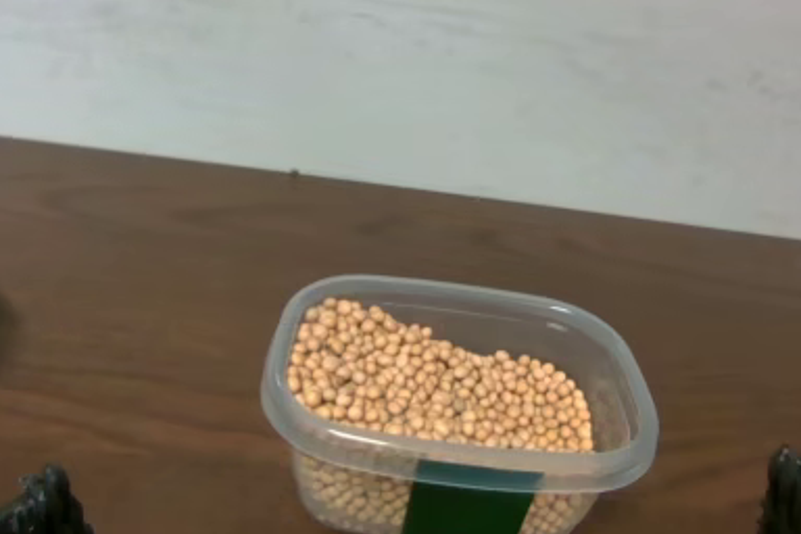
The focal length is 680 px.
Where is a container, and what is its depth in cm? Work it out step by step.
Location: (359, 466)
Edges: (260, 396), (657, 432)
Apparent size = sqrt((657 - 260)**2 + (432 - 396)**2) = 399 px
True size ~ 15.1 cm
Distance from the camera = focal length * true size / apparent size = 680 * 15.1 / 399 = 25.7 cm
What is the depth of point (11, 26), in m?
0.536
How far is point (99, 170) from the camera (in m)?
0.555
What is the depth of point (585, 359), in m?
0.321
